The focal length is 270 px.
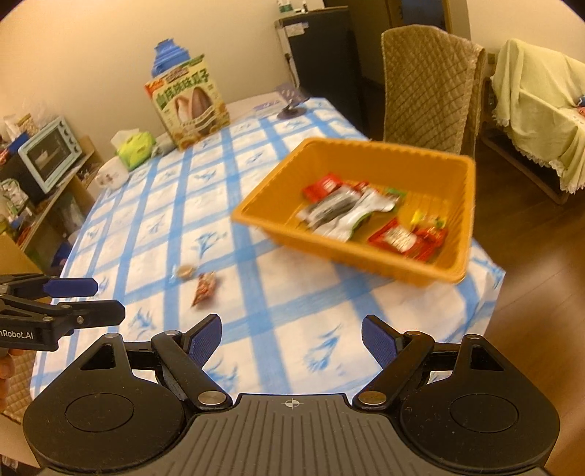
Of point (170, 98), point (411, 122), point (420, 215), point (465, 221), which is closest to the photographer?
point (465, 221)

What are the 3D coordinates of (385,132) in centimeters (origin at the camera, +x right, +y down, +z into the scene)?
(39.8, -50.8, 103.2)

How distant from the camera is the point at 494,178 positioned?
54.06 inches

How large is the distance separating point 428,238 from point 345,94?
105.2 centimetres

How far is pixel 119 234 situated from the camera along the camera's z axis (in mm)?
531

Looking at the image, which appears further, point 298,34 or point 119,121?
point 119,121

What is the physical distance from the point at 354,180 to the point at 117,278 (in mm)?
451

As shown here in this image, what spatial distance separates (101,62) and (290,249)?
60.83 inches

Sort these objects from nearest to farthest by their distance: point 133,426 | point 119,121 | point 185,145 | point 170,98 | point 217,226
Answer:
point 133,426, point 217,226, point 170,98, point 185,145, point 119,121

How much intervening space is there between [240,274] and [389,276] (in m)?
0.190

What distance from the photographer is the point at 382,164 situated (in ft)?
1.257

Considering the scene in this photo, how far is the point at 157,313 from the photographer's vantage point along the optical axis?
1.151 feet

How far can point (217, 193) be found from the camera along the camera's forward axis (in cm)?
51.5

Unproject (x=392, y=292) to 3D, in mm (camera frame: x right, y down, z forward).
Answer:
(112, 44, 288)

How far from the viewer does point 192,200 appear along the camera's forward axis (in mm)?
526

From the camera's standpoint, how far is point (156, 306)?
36.0cm

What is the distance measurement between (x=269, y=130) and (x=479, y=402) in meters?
0.722

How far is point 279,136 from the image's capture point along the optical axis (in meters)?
0.623

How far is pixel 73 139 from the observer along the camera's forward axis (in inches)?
44.30

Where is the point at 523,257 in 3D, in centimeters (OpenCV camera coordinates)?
(115.3, 2.2, 99.8)

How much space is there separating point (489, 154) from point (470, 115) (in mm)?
1337

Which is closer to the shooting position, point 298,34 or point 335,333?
point 335,333

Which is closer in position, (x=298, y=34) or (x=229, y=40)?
(x=298, y=34)
